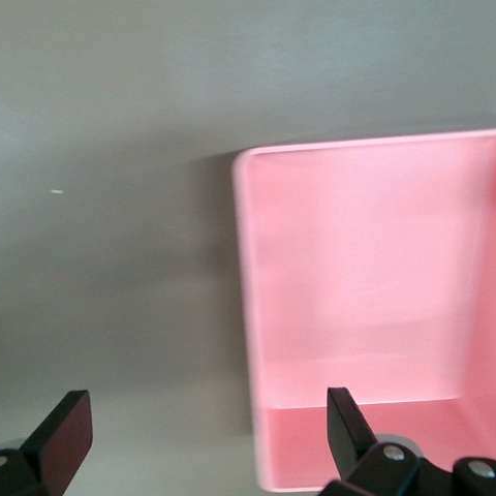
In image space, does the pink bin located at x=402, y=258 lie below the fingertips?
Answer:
no
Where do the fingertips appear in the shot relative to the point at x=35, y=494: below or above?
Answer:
above
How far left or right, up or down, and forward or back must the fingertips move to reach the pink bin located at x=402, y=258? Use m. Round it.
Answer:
right 0.18, up 0.02 and forward 0.24
